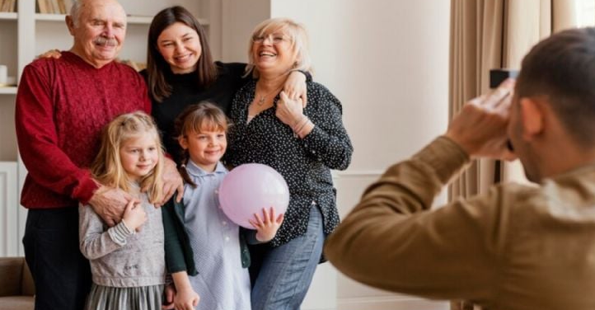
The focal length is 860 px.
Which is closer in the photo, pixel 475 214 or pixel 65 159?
pixel 475 214

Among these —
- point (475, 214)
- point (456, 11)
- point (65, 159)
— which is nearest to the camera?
point (475, 214)

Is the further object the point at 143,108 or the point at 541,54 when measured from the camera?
the point at 143,108

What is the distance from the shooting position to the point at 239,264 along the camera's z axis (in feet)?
9.66

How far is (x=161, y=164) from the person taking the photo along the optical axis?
2858 mm

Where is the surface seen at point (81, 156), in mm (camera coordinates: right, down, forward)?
(-706, 4, 2809)

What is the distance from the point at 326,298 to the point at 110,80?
2.28m

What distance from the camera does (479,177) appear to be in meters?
4.29

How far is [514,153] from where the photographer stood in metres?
1.15

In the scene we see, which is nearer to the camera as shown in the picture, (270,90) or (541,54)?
(541,54)

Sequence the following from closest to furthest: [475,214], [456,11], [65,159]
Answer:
[475,214] → [65,159] → [456,11]

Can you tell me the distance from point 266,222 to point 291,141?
0.32 metres

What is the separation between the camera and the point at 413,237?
3.41 ft

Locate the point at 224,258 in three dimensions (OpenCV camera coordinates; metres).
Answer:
(-0.25, 0.35, 2.91)

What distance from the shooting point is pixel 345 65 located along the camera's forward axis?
16.7 feet

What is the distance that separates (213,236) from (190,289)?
198 millimetres

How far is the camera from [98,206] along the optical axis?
273 cm

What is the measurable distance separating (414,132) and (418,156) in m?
4.07

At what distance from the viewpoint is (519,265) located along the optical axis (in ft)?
3.23

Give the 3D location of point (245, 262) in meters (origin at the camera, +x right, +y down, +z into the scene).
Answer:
(-0.18, 0.37, 2.96)

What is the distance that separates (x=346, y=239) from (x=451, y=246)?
15 centimetres

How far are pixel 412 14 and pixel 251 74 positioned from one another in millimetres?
2220

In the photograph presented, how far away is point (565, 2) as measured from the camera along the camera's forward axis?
3682mm
